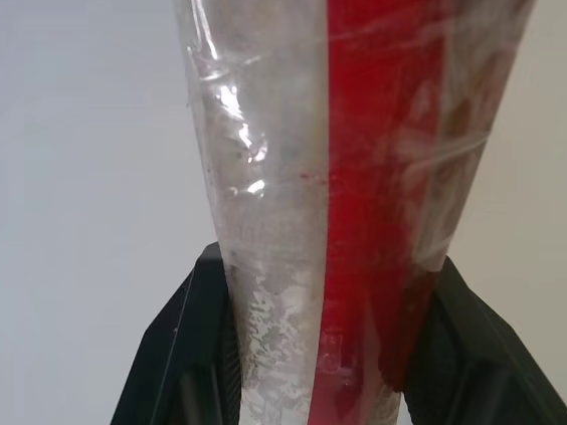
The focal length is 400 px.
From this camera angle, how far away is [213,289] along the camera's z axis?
72 millimetres

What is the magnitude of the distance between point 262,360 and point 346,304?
0.069 feet

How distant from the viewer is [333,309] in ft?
0.212

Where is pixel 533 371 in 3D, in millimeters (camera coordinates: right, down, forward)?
(40, 25, 63)

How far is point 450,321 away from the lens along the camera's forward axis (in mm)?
63

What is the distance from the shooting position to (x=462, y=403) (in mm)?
63

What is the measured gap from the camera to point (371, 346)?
0.068m

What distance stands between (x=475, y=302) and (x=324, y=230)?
1.17 inches

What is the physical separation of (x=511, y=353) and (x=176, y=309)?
55 mm

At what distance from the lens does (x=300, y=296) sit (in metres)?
0.065

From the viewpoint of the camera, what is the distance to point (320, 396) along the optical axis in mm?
72

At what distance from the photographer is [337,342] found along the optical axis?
67 mm

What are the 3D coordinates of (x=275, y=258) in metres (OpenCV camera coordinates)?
(-0.001, 0.007, 0.064)

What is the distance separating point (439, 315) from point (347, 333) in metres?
0.015

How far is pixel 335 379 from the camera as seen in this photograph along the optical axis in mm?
70

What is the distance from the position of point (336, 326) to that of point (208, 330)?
0.82 inches

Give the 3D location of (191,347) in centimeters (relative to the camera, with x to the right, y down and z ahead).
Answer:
(-1.4, 2.1, 6.2)
